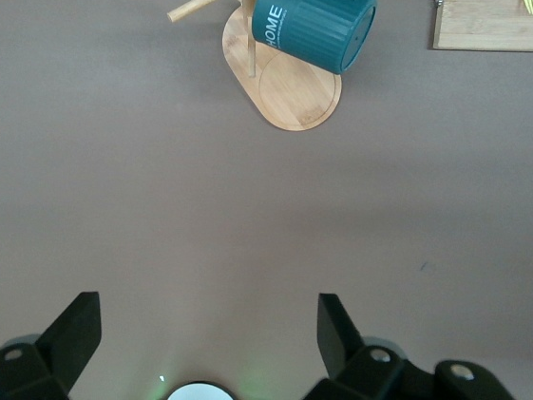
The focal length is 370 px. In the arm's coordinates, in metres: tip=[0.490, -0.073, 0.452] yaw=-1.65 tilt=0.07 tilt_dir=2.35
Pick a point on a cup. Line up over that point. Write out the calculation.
Cup: at (315, 19)
Going straight down, the gripper lands at: (239, 173)
Offset right in the picture ≈ 0.081 m
Offset up in the picture ≈ 0.177 m
Picture right, in the arm's axes = (cos(yaw), sin(yaw)) = (cos(-1.65), sin(-1.65)) = (-0.079, -0.997)
Picture up, in the arm's axes = (-sin(yaw), cos(yaw)) = (0.997, -0.079)
Move = offset right · picture right + offset up · picture up = 0.081 · (-0.079, -0.997) + 0.177 · (0.997, -0.079) = (0.170, -0.095) m
Target = tip + move = (0.490, -0.073) + (0.170, -0.095) = (0.660, -0.168) m
Length of the move = √(0.170² + (-0.095)²) = 0.195 m
Lined up before the move (within 0.02 m)? 0.195 ≥ 0.02, so no
